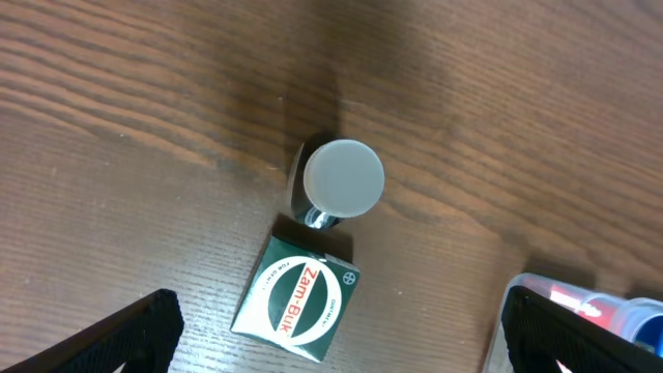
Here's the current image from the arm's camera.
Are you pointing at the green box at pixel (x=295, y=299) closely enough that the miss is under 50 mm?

nope

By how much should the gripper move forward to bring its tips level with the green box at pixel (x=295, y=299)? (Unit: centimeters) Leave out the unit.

8.6

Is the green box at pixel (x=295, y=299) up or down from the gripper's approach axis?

down

